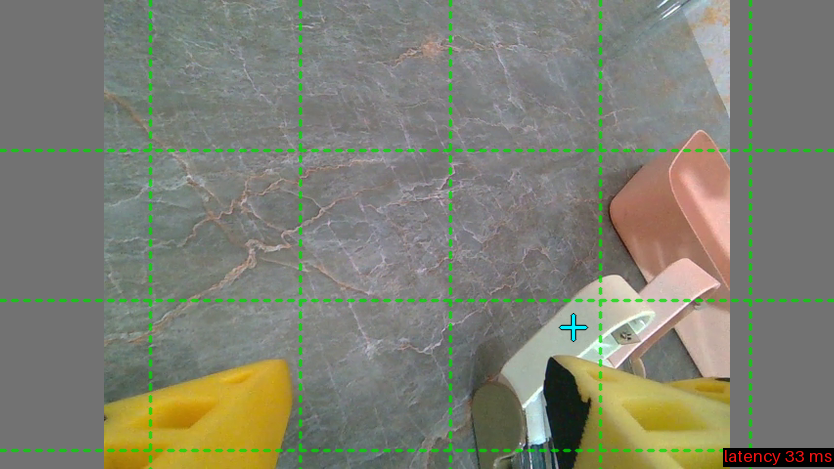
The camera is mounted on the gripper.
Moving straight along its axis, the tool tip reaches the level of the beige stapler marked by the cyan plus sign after 3 cm.
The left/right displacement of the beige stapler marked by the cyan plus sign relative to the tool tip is 5 cm right.
